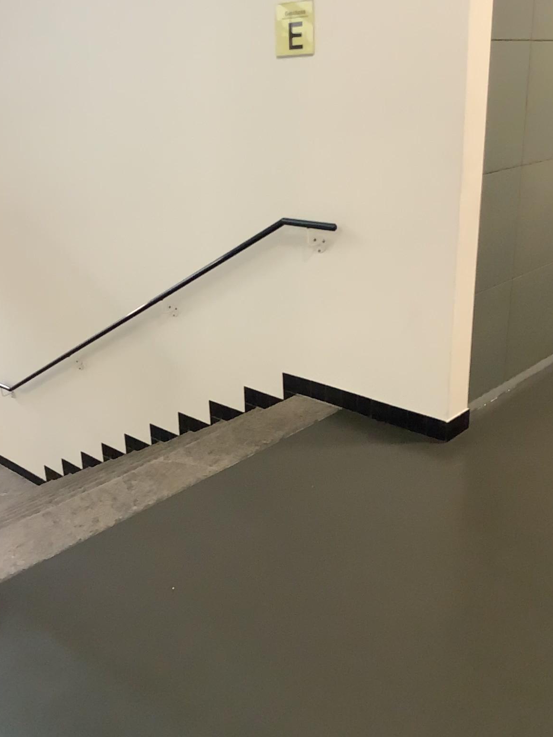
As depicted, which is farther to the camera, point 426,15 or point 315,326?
point 315,326

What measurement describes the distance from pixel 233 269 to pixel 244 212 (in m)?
0.32

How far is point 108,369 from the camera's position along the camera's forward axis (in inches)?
194

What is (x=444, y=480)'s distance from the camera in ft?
9.79

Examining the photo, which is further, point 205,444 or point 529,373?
point 529,373

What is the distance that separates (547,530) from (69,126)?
3.55m

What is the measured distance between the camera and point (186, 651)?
6.90 feet

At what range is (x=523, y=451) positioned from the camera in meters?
3.17

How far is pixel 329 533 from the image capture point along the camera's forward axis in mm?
2644

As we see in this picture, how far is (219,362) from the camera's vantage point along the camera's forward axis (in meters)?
4.26

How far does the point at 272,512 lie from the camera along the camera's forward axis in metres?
2.79

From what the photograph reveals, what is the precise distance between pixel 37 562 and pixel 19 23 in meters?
3.55

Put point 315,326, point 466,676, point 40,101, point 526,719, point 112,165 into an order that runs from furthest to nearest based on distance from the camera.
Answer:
point 40,101, point 112,165, point 315,326, point 466,676, point 526,719

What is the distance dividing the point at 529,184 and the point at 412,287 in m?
0.87

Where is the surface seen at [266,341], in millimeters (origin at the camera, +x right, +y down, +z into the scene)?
(-56, -144, 3953)

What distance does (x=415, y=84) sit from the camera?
9.65 feet

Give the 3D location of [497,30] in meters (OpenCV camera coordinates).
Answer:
(0.87, -1.32, 2.99)

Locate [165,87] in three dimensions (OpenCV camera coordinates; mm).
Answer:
(-573, -1455, 3914)

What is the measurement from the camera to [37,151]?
485 centimetres

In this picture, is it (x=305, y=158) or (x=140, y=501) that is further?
(x=305, y=158)

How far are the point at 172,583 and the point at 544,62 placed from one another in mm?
2748

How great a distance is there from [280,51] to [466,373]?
163 cm

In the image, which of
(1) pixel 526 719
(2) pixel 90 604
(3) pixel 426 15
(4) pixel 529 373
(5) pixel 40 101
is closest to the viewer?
(1) pixel 526 719
